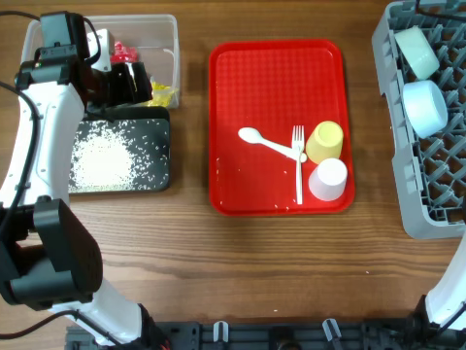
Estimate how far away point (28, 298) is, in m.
0.472
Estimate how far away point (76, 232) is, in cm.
46.0
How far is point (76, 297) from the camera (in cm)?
48.9
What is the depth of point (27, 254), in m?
0.473
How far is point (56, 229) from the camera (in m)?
0.434
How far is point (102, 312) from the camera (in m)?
0.563
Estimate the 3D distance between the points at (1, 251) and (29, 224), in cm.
4.0
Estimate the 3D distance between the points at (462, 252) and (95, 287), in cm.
47.1
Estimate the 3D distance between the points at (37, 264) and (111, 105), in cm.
34.9
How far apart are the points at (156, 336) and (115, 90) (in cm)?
40.7
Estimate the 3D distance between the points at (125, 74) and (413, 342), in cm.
64.5
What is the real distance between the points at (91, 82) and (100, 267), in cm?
25.8
